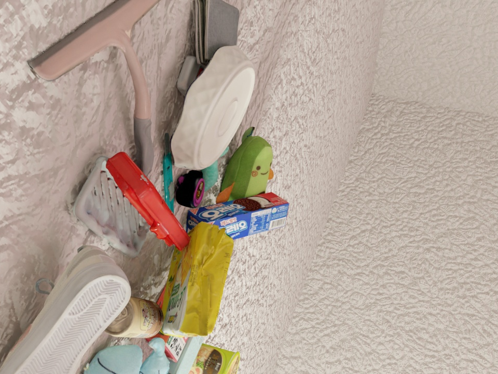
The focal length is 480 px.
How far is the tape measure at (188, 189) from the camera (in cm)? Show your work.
Edges: (190, 170), (190, 207)
Actual size ≈ 6.3 cm
Size in the image = 207 - 170 = 37 px
Distance = focal length × actual size / size in the image = 480 × 6.3 / 37 = 81.7 cm
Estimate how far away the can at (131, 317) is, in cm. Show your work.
Edges: (107, 327), (161, 327)
Actual size ≈ 8.1 cm
Size in the image = 161 - 107 = 54 px
Distance = focal length × actual size / size in the image = 480 × 8.1 / 54 = 72.0 cm
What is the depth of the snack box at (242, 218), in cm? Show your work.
Edges: (186, 230), (288, 207)
Actual size ≈ 20.0 cm
Size in the image = √((288 - 186)² + (230 - 207)²) = 105 px
Distance = focal length × actual size / size in the image = 480 × 20.0 / 105 = 91.4 cm
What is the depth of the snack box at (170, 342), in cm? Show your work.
Edges: (164, 286), (175, 362)
Actual size ≈ 14.2 cm
Size in the image = √((175 - 164)² + (362 - 286)²) = 77 px
Distance = focal length × actual size / size in the image = 480 × 14.2 / 77 = 88.5 cm
